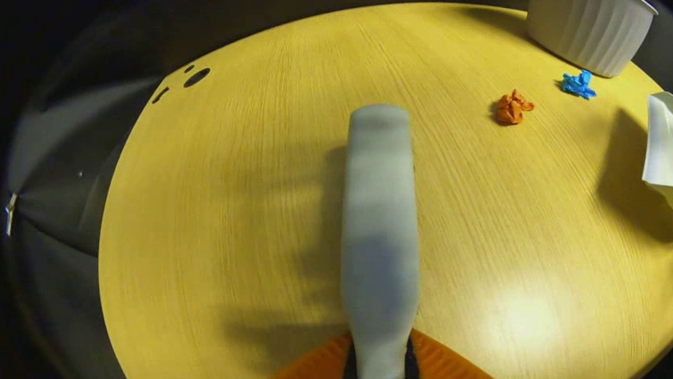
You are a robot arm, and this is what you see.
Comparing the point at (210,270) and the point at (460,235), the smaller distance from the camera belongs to the point at (460,235).
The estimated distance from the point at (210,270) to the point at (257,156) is 114 mm.
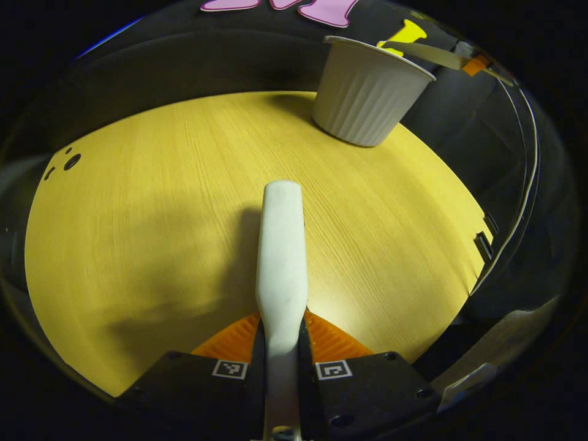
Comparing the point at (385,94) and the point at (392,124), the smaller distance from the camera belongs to the point at (385,94).
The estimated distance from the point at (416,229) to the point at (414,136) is 427 mm.
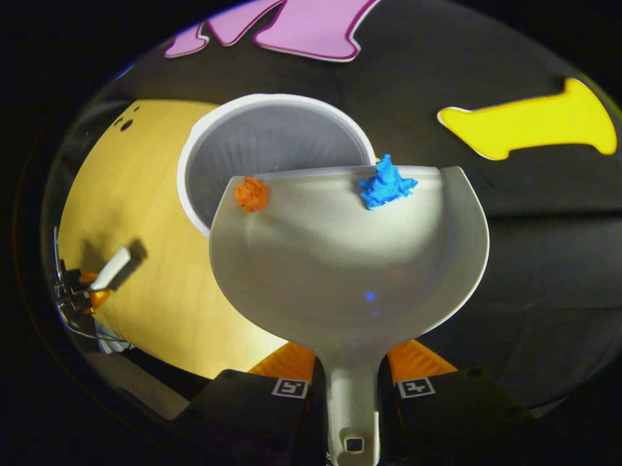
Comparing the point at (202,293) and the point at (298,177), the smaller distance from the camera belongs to the point at (298,177).
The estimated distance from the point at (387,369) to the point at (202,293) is 409 mm.
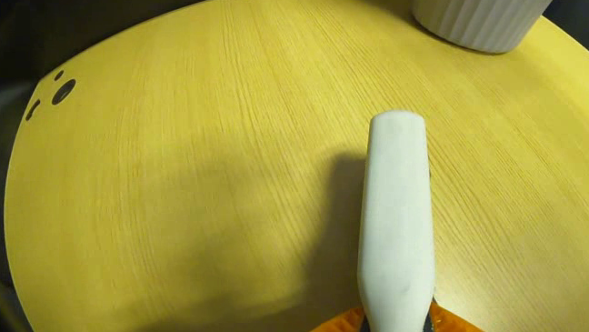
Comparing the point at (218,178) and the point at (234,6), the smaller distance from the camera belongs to the point at (218,178).
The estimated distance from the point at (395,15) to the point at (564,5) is 416 mm.
